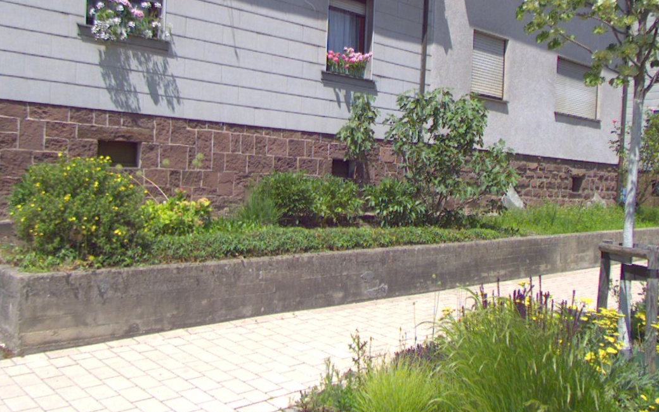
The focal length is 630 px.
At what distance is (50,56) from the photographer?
718 cm

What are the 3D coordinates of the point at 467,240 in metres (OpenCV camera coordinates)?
(1.80, 0.44, 8.47)

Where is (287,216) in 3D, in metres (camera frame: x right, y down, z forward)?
(-0.57, 0.14, 8.46)

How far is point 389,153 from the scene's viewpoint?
1130cm

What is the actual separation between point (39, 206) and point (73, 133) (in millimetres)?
2583

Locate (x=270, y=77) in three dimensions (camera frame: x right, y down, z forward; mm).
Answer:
(-889, -1851, 9401)

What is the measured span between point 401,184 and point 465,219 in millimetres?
1279

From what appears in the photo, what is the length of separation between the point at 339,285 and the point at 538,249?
413 cm

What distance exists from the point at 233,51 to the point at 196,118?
1.12 m

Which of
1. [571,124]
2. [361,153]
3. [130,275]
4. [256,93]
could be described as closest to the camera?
[130,275]

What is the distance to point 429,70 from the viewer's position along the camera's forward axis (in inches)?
467

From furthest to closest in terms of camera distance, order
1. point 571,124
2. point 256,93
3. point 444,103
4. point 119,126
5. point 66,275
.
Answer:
1. point 571,124
2. point 444,103
3. point 256,93
4. point 119,126
5. point 66,275

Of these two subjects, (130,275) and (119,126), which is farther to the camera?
(119,126)

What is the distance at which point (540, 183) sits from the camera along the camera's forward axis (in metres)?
14.9

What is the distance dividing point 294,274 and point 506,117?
876 cm

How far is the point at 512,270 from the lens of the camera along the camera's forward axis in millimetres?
9158

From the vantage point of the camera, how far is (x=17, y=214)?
4991mm

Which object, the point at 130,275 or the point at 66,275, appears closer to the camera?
the point at 66,275

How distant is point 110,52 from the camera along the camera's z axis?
7662 millimetres

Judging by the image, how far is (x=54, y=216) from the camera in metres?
5.20

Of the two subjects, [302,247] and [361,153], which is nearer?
[302,247]

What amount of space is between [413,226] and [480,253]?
3.50 feet

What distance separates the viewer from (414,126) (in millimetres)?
11724
